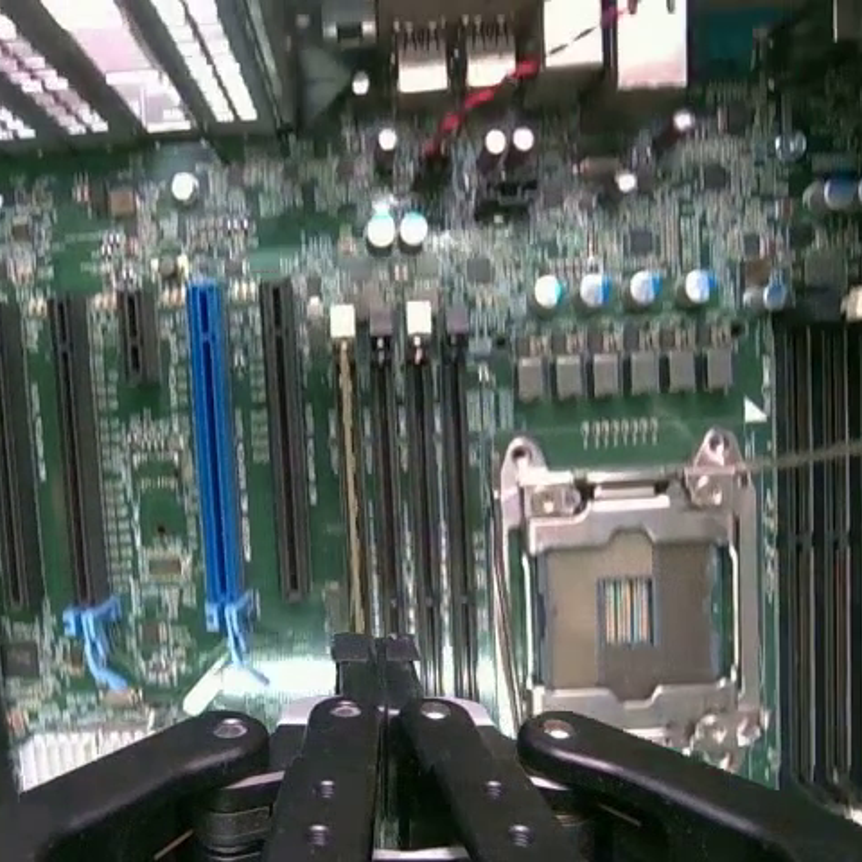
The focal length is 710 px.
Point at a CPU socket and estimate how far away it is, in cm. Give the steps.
Location: (636, 606)
Edges: (513, 605), (757, 596)
Size in the image = sqrt((757 - 513)^2 + (605 - 596)^2) = 244 px
True size: about 7.1 cm
Depth = focal length * true size / size in the image = 710 * 7.1 / 244 = 20.7 cm
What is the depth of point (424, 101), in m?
0.19
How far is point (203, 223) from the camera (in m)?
0.20
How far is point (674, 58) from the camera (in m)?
0.17
